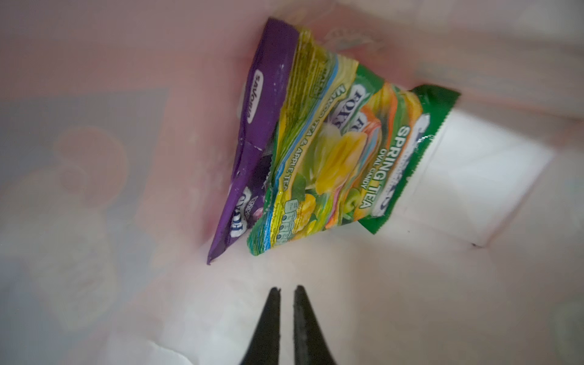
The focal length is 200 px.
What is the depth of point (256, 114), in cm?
9.5
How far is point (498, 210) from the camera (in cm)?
17.4
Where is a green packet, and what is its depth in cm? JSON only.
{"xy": [357, 128], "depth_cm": 12.4}
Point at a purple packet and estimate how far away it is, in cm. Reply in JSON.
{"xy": [268, 74], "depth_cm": 8.6}
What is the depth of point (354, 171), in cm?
14.3
